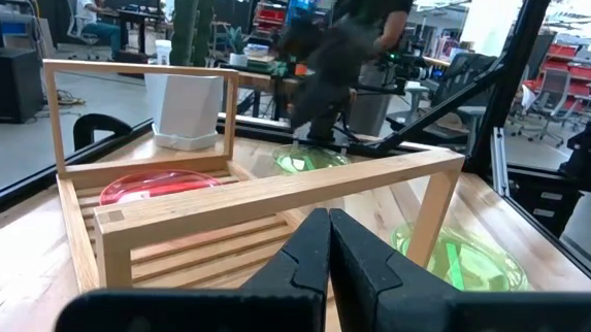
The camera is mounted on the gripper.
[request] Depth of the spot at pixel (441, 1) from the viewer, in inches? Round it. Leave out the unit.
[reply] 181
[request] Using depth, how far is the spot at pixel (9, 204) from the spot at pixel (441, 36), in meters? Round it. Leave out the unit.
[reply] 5.27
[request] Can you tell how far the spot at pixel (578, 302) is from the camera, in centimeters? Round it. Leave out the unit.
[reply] 3
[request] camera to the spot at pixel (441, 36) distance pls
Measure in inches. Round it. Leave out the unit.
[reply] 184
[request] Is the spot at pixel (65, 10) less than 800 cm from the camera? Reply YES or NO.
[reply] YES
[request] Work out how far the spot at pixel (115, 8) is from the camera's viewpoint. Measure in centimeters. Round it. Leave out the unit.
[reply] 499
